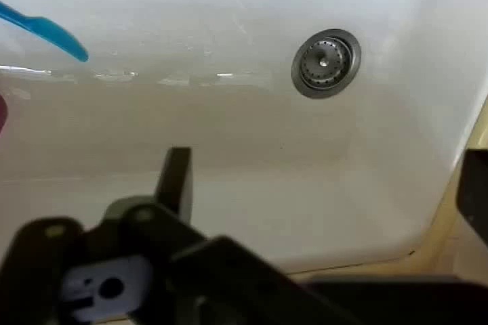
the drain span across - 0.112 m
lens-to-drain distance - 0.737 m
